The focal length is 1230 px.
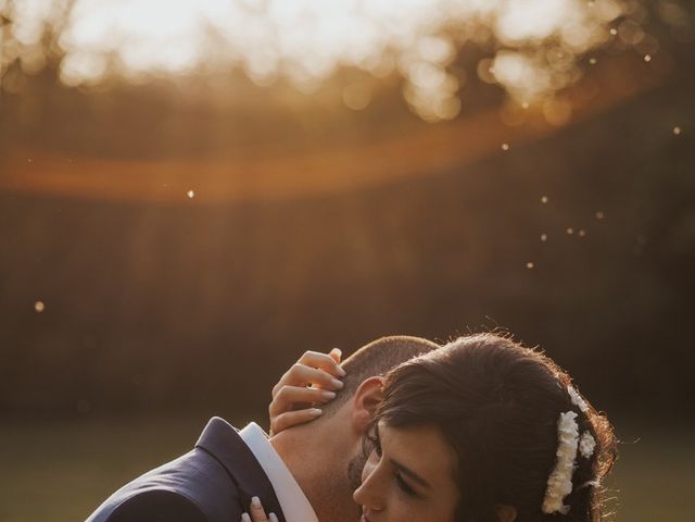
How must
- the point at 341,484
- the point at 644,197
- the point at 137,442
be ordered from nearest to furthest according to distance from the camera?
the point at 341,484, the point at 137,442, the point at 644,197

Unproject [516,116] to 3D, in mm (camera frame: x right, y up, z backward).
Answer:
(3378, 2879, -24609)

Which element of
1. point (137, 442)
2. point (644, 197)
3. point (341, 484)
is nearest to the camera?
point (341, 484)

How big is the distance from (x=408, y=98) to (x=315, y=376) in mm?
20636

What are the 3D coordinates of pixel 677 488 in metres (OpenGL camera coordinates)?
(4.81, -3.32, -17.97)

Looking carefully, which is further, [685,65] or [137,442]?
[685,65]

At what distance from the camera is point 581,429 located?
3830mm

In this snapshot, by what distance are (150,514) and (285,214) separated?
20102mm

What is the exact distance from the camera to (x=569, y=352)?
961 inches

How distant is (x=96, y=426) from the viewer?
23594mm

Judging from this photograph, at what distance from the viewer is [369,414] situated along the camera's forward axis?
4.04 m

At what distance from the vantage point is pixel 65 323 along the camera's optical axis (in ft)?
76.9

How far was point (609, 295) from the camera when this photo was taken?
965 inches

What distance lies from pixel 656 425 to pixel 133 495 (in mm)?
21974

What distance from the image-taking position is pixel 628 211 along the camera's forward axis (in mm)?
24750

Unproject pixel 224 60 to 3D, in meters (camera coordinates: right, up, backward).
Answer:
(-2.36, 3.84, -23.55)

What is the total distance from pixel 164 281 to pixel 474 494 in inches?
786

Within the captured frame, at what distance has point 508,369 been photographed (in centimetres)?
374

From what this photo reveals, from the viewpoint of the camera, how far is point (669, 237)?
2462 cm

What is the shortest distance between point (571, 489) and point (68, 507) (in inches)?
510

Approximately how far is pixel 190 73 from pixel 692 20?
34.1 ft
